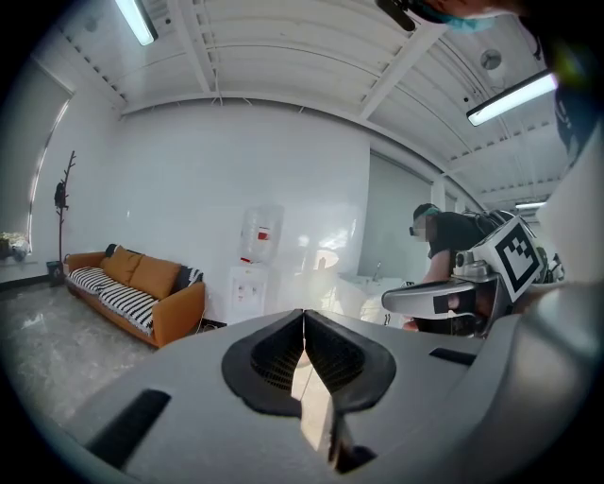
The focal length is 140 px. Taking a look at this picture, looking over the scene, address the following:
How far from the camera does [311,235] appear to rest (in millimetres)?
1451

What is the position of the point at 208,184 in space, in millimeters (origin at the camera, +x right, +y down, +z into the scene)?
(-966, -567, 1263)

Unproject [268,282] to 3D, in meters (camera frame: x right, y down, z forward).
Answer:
(-0.333, 0.427, 1.373)

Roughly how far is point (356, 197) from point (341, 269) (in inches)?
33.42

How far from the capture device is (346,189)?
1.528 meters

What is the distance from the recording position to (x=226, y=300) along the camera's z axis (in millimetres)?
1298

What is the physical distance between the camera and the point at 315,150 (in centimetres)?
146.5

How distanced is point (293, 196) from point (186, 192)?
1.144 metres

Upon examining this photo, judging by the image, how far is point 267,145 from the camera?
1.369m

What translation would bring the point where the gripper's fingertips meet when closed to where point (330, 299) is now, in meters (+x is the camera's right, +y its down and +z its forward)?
(0.312, 0.605, 1.376)

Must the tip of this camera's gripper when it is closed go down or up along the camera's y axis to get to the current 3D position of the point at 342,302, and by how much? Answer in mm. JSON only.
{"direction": "down", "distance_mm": 563}

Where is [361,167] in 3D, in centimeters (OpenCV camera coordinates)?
(74.2, -88.7, 157.1)

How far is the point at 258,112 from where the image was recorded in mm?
1342

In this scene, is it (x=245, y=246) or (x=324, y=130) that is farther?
(x=324, y=130)

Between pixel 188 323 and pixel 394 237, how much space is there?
8.219ft

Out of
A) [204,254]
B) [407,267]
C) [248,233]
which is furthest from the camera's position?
[407,267]

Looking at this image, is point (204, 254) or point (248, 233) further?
point (204, 254)

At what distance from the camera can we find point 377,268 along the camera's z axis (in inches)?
62.28

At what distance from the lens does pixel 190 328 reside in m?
0.948

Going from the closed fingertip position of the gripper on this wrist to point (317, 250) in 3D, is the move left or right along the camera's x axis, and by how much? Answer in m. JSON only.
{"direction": "right", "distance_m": 0.156}

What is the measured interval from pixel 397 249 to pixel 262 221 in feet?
5.895

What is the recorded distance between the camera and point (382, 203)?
5.629 feet

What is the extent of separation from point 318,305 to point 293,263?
55.1 centimetres

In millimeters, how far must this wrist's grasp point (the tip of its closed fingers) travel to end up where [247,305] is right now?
1150

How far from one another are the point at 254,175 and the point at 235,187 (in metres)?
0.229

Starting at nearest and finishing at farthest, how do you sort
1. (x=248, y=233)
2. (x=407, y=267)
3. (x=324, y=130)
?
(x=248, y=233) → (x=324, y=130) → (x=407, y=267)

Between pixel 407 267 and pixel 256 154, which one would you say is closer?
pixel 256 154
